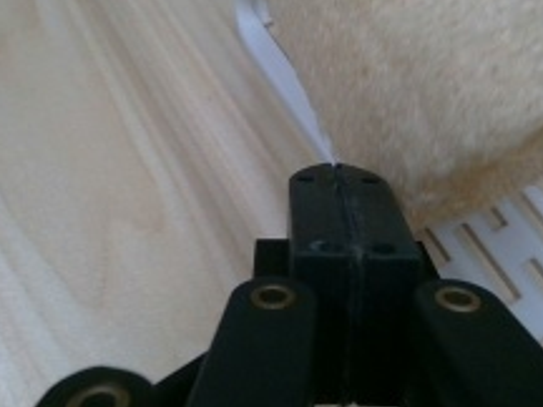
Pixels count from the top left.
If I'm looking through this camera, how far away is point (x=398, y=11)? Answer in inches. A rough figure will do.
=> 4 inches
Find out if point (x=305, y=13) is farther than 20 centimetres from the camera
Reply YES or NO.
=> NO
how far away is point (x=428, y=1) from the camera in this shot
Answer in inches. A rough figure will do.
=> 4 inches
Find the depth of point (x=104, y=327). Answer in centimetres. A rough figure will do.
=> 13 centimetres
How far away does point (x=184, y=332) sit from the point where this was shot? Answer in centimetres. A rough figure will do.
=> 13 centimetres
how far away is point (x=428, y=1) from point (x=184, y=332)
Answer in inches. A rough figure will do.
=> 4 inches
